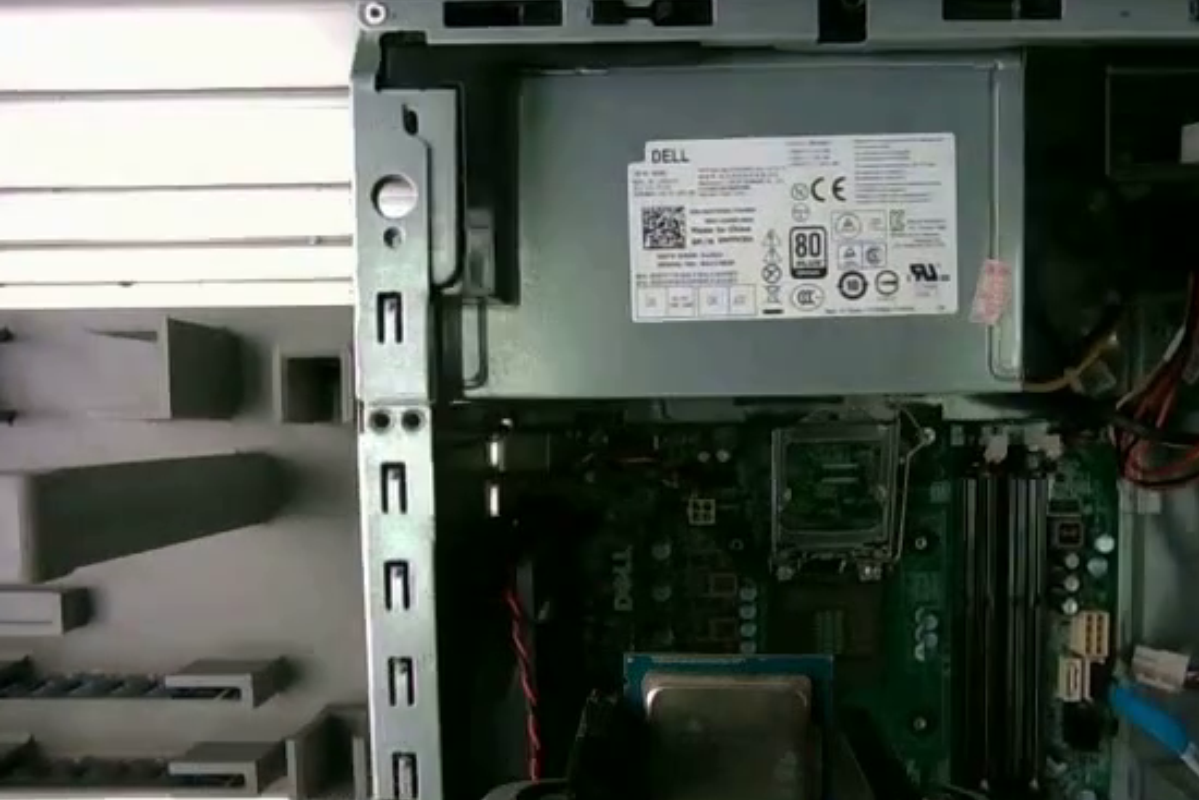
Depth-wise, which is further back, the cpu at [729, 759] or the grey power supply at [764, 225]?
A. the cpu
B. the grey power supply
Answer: B. the grey power supply
